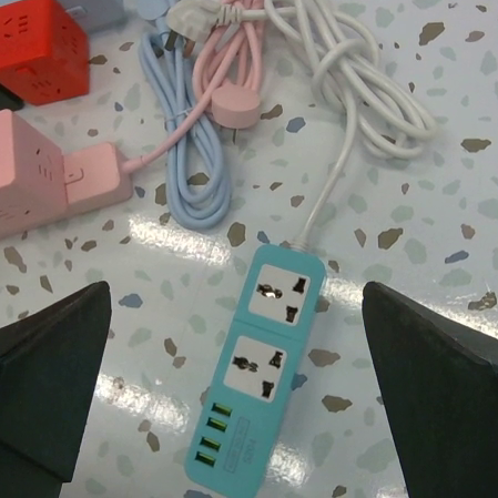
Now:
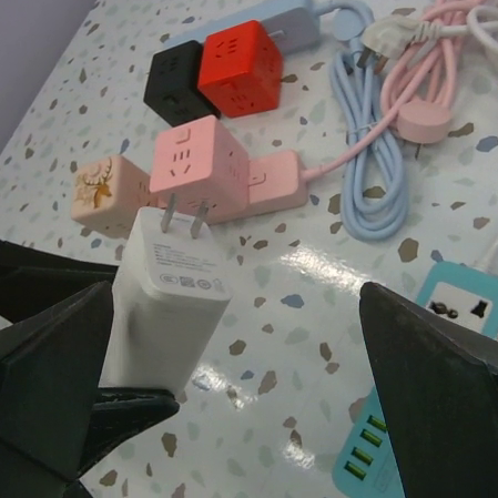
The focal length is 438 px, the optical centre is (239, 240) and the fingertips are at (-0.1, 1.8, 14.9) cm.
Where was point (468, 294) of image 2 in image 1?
[289, 273]
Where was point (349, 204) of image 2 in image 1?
[175, 194]
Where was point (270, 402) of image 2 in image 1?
[121, 409]
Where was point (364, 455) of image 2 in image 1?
[212, 442]
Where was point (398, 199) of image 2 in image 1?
[221, 184]
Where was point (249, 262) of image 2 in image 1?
[78, 266]
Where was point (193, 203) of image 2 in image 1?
[0, 212]
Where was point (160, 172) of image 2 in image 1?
out of view
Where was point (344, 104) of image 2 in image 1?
[158, 90]
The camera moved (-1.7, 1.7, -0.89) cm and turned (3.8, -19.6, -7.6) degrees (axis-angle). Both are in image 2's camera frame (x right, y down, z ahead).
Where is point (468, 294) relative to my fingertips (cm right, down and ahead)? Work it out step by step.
Match in image 1: (289, 273)
Lens distortion: small
With the camera's turn undone = (289, 273) rotated by (-3.8, 19.6, 7.6) degrees = (447, 325)
Shift in y = 325 - 294 = 31 px
Pixels from centre = 325 - 240 = 85 px
Depth = (focal length × move down - pixels from centre × move ahead) / shift = (438 × 1.7 - 85 × (-0.89)) / 31 = (744.6 - (-75.65)) / 31 = 820.25 / 31 = 26.5 cm
Right of the camera = (x - centre x) × depth / focal length = (468 - 239) × 26.5 / 438 = 13.9 cm
Down from the camera = (y - centre y) × depth / focal length = (294 - 240) × 26.5 / 438 = 3.3 cm
From the fingertips = (right, down, depth) - fingertips = (13.9, 3.3, 26.5) - (-0.1, 1.8, 14.9) = (14.0, 1.5, 11.6) cm
If I closed now, would that point be between the fingertips? no
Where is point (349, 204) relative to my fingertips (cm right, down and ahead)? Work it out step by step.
Match in image 1: (175, 194)
Lens distortion: small
With the camera's turn undone = (175, 194) rotated by (-3.8, 19.6, 7.6) degrees = (331, 225)
Shift in y = 225 - 204 = 21 px
Pixels from centre = 225 - 240 = -15 px
Depth = (focal length × move down - pixels from centre × move ahead) / shift = (438 × 1.7 - (-15) × (-0.89)) / 21 = (744.6 - 13.35) / 21 = 731.25 / 21 = 34.8 cm
Right of the camera = (x - centre x) × depth / focal length = (349 - 239) × 34.8 / 438 = 8.7 cm
Down from the camera = (y - centre y) × depth / focal length = (204 - 240) × 34.8 / 438 = -2.9 cm
From the fingertips = (right, down, depth) - fingertips = (8.7, -2.9, 34.8) - (-0.1, 1.8, 14.9) = (8.8, -4.7, 19.9) cm
If I closed now, would that point be between the fingertips? no
